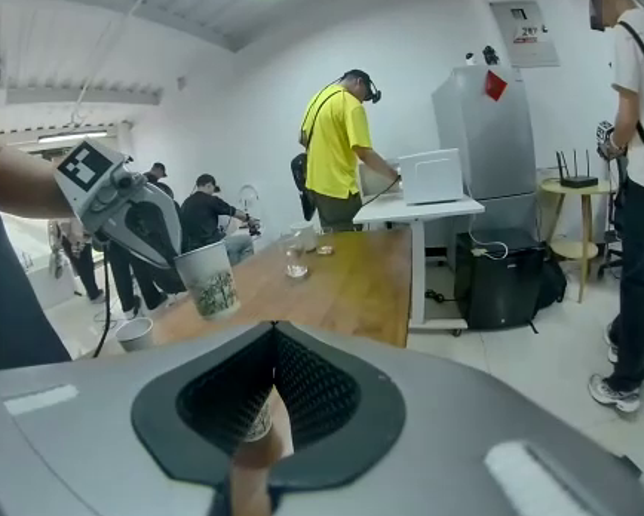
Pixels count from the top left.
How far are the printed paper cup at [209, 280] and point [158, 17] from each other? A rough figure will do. about 253 cm
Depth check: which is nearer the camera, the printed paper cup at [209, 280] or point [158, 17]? the printed paper cup at [209, 280]
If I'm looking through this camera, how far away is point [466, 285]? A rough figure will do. about 130 cm
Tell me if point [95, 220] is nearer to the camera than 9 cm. no
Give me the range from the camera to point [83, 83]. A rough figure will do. about 129 cm
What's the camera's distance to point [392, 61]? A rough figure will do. about 152 cm
